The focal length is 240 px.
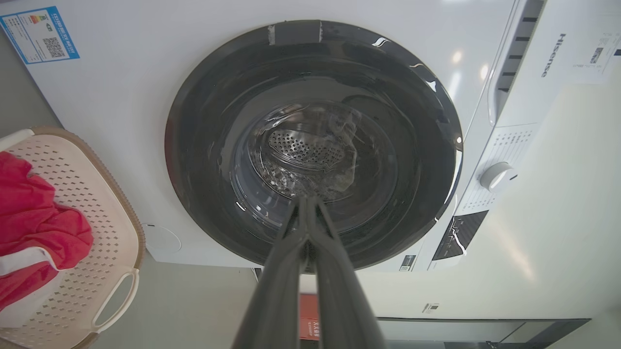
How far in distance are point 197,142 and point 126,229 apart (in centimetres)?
24.3

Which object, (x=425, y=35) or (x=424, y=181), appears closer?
(x=425, y=35)

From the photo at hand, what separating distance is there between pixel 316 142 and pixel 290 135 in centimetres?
5.2

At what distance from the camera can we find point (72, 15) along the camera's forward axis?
1.087 ft

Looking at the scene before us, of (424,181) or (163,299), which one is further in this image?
(163,299)

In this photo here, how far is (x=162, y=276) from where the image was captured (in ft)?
2.528

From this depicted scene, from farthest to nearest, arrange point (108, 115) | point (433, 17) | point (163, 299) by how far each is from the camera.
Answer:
point (163, 299) > point (108, 115) > point (433, 17)

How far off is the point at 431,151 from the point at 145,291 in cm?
83.9

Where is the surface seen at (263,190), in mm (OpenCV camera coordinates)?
(-104, 15, 537)

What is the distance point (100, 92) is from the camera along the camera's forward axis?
39.7 centimetres

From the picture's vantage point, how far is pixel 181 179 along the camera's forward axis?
44.3 centimetres

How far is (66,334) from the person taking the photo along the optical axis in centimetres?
35.6

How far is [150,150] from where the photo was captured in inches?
18.05

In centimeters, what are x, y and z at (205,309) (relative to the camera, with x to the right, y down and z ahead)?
(-44.1, 53.7, 100.4)

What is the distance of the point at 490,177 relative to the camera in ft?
1.538

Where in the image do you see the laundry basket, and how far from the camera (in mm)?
[96, 242], 469 mm

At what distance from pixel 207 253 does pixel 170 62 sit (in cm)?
48.2

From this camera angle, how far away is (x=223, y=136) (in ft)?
1.390
